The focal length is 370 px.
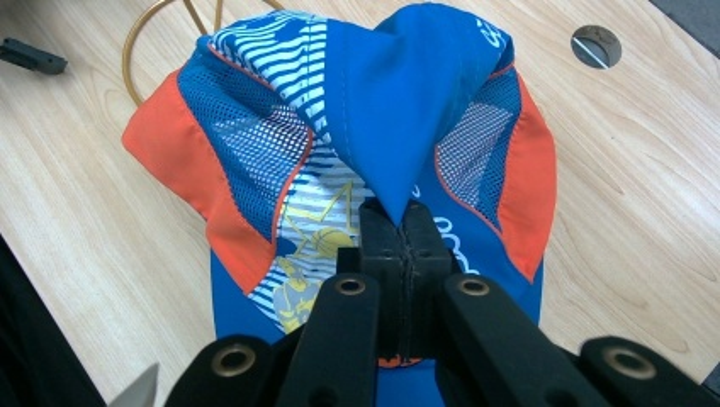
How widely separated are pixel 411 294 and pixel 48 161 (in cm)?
35.0

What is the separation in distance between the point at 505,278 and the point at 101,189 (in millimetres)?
309

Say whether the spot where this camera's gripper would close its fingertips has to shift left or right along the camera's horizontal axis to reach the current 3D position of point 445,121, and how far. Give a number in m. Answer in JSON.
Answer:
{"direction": "right", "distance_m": 0.018}

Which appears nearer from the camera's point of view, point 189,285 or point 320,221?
point 320,221

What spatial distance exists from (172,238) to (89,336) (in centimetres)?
8.9

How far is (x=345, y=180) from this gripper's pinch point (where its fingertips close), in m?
0.022

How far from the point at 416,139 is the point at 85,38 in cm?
37.2

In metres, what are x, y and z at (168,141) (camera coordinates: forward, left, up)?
(0.149, 0.077, 0.025)

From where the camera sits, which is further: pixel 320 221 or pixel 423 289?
pixel 320 221

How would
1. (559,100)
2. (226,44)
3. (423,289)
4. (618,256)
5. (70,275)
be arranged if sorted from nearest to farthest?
(423,289)
(226,44)
(70,275)
(618,256)
(559,100)

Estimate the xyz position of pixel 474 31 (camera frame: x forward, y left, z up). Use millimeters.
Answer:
(131, -41, 62)

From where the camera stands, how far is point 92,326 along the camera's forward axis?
0.881ft

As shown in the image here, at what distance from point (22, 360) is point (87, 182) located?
0.146 m

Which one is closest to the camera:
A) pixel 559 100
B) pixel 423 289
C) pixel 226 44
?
pixel 423 289

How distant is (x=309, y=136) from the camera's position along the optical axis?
123 mm

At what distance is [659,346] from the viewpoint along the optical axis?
28.3cm

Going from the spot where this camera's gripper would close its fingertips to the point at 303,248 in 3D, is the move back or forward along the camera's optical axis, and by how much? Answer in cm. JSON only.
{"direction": "forward", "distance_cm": 2.0}

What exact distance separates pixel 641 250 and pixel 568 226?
63mm

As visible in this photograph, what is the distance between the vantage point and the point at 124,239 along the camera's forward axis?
28.7 centimetres

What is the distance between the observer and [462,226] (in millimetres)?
139

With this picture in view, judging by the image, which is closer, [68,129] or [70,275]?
[70,275]

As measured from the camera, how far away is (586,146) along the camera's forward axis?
1.065 feet

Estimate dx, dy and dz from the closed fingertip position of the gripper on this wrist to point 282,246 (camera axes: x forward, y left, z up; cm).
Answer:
(2.3, 3.7, -0.9)

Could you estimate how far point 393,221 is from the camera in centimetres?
9.8

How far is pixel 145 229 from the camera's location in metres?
0.289

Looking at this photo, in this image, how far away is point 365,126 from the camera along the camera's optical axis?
10.6 cm

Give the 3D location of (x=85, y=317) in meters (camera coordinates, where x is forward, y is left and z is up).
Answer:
(0.270, 0.202, -0.085)
